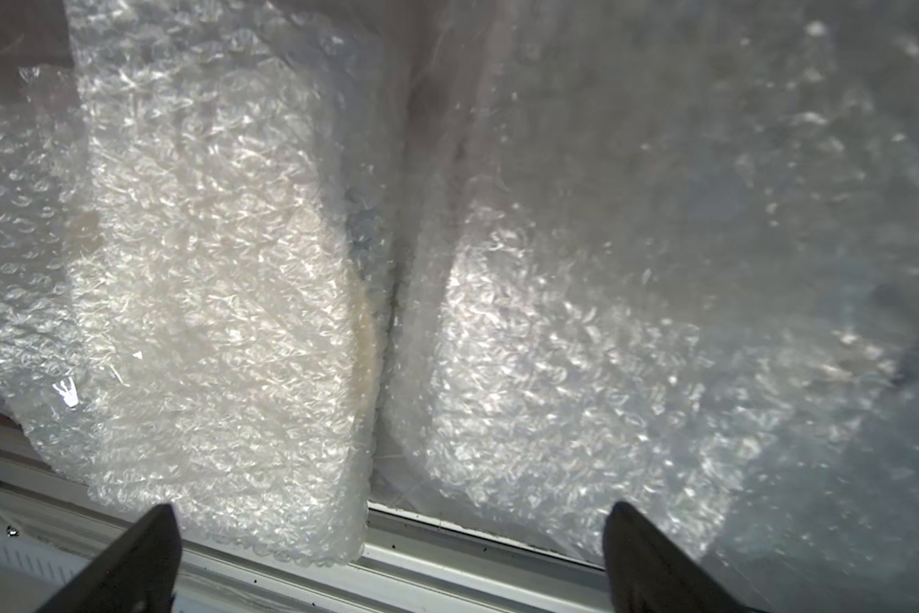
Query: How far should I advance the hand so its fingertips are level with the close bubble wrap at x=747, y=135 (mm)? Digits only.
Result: 51
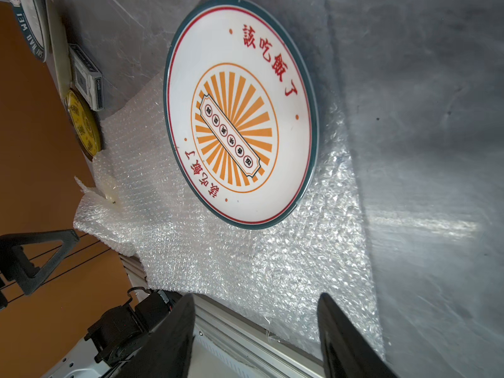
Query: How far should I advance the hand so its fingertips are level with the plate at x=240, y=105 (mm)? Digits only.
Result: 139
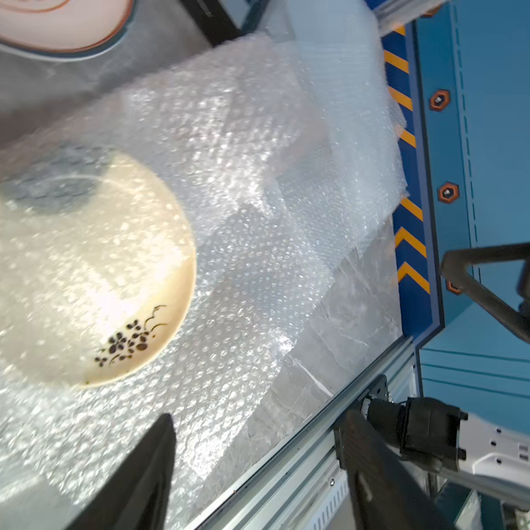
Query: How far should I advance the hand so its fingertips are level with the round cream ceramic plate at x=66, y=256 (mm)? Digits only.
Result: 118
